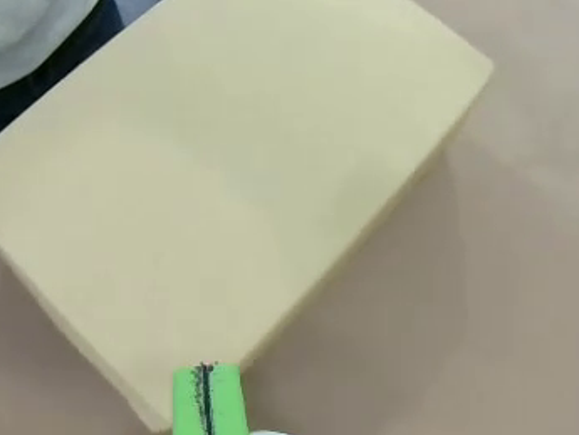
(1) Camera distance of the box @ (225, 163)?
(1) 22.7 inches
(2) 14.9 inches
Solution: (2)
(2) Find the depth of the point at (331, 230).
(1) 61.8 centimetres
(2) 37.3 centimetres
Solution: (2)
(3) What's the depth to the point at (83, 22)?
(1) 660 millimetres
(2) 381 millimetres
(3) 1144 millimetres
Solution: (1)
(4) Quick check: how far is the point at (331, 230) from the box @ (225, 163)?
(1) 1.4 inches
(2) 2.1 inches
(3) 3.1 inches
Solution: (3)
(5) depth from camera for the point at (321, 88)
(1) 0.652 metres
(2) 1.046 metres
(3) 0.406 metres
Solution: (3)
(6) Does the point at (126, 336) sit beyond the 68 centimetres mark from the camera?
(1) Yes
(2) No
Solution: (2)
